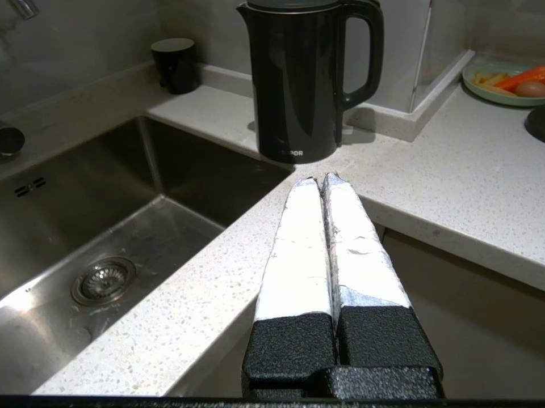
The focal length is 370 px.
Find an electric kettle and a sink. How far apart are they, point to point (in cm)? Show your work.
Electric kettle: pixel (297, 79), depth: about 51.0 cm
Sink: pixel (93, 238), depth: about 70.9 cm
Gap across the image: about 45.2 cm
Depth gap = 70.9 - 51.0 = 19.9 cm
Distance = sqrt(gap across the image^2 + depth gap^2) = sqrt(45.2^2 + 19.9^2) = 49.4 cm
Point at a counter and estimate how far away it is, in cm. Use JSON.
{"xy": [468, 170], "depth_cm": 57.1}
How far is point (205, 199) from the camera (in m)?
0.75
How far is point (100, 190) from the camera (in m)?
0.69
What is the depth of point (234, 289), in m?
0.41
